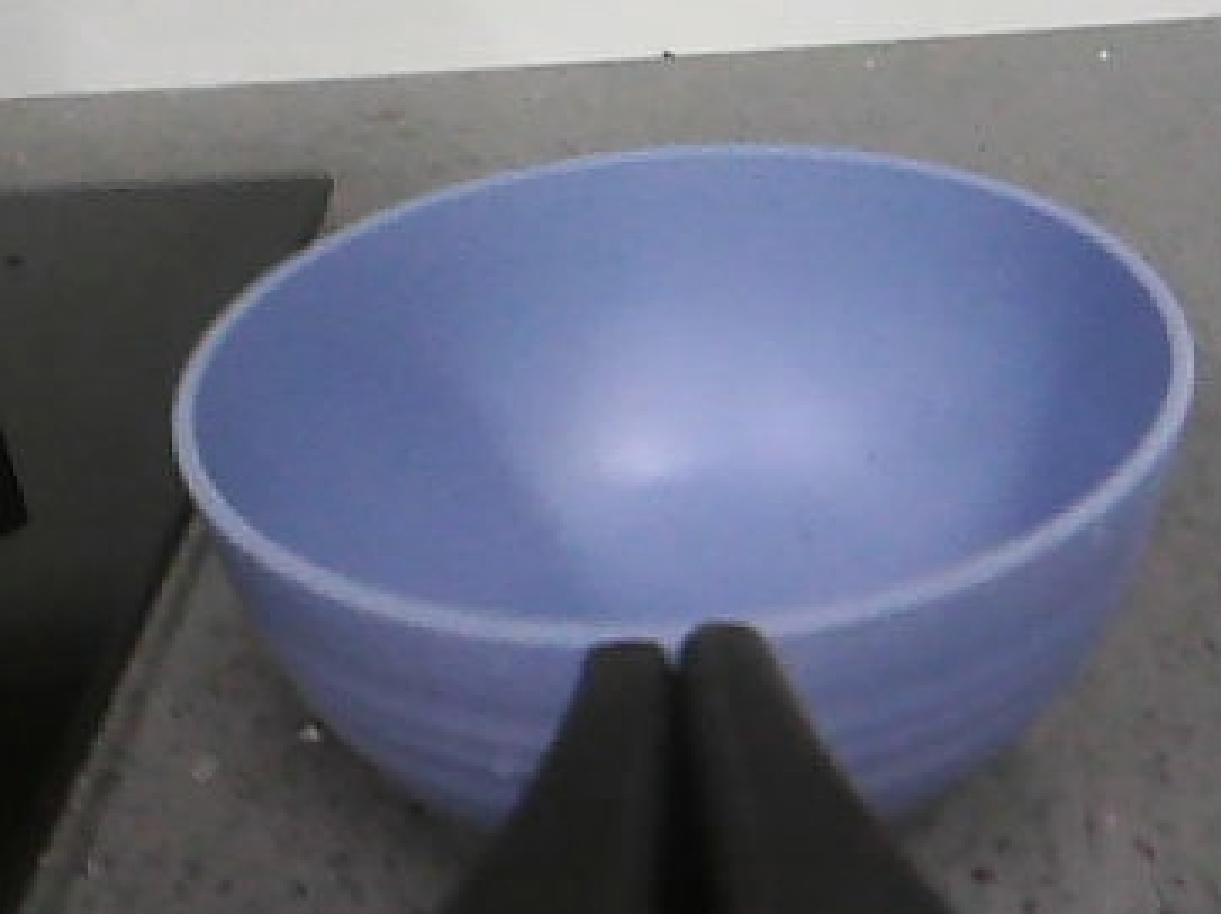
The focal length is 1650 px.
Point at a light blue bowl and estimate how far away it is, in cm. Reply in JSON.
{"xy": [851, 406], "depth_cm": 31.3}
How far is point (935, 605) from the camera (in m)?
0.19
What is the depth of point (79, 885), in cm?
25.4
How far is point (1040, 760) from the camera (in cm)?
26.5
